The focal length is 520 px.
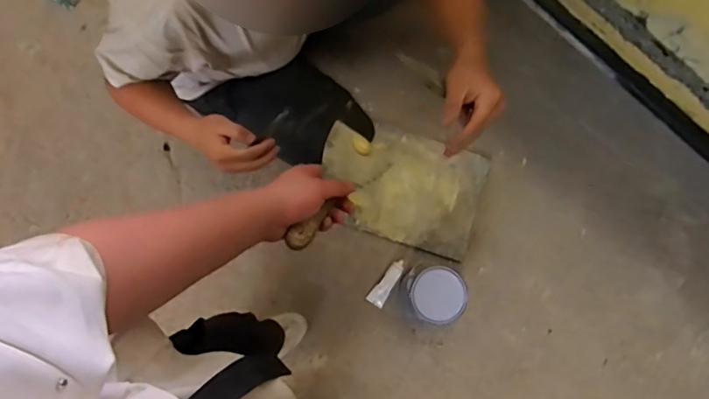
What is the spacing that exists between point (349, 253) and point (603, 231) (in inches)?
31.87

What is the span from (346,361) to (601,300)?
0.813 meters

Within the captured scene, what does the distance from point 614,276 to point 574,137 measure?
0.454 m

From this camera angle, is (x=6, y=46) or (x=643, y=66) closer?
(x=643, y=66)

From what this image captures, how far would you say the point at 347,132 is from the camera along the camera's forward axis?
2.352 feet

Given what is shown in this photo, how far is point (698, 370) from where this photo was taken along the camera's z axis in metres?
1.597

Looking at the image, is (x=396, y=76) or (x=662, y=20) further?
(x=396, y=76)

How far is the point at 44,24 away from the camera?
163.9 cm

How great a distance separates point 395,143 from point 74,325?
1382 millimetres

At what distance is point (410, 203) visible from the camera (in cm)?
158.2

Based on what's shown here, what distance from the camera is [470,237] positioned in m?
1.611

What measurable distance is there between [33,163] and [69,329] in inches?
58.25

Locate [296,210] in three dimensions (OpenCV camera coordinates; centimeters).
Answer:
(-6.5, 1.2, 58.1)

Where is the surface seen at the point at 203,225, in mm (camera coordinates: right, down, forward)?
(-142, 24, 487)

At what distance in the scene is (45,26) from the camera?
163.9cm

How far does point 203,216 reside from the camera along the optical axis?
48.9 cm

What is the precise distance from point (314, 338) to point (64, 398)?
1.281 m

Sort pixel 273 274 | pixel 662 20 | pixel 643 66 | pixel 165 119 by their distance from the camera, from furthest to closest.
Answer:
pixel 273 274 → pixel 643 66 → pixel 662 20 → pixel 165 119

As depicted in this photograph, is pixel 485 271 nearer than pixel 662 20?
No

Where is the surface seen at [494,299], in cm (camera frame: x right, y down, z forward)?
(42.5, 30.5, 157.7)

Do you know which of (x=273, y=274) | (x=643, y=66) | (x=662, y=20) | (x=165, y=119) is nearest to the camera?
(x=165, y=119)

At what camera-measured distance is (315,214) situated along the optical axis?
615 mm

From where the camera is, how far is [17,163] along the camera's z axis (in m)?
1.515
